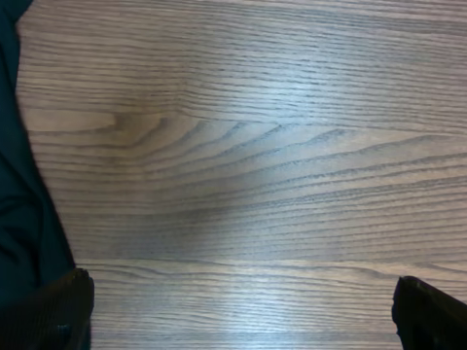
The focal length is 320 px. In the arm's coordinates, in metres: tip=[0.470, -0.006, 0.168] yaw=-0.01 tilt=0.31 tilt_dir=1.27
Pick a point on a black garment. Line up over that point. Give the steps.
Black garment: pixel (1, 248)
Where the gripper would land: (225, 183)
Error right in the image ≈ -0.179 m
Error up in the image ≈ -0.050 m
Image right, in the arm's axes = (cos(yaw), sin(yaw)) = (cos(-0.01), sin(-0.01)) = (1.000, -0.010)
Image up, in the arm's axes = (-sin(yaw), cos(yaw)) = (0.010, 1.000)
Move = error right × image right + error up × image up = -0.179 × (1.000, -0.010) + (-0.050) × (0.010, 1.000) = (-0.179, -0.048) m
Goal = tip + move = (0.470, -0.006) + (-0.179, -0.048) = (0.291, -0.054) m
Length of the move = √((-0.179)² + (-0.048)²) = 0.185 m
Lined up already (within 0.02 m)? 0.185 ≥ 0.02, so no
